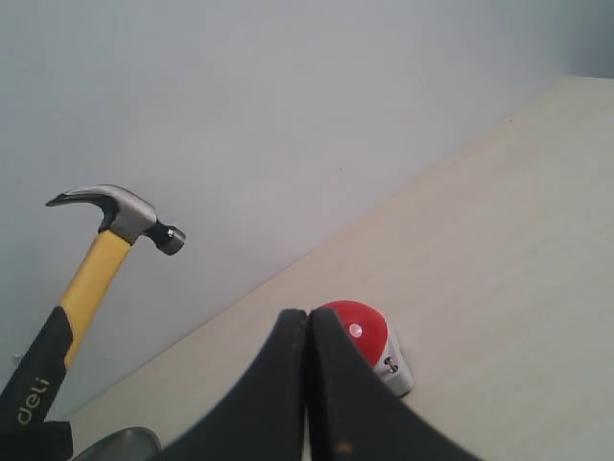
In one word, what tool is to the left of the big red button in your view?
Hammer
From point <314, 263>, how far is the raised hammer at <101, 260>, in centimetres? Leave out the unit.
31.8
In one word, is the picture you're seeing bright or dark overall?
Bright
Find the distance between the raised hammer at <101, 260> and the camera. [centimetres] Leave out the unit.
37.7
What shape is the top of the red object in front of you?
A rounded dome
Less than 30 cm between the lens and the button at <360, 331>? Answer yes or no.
No.
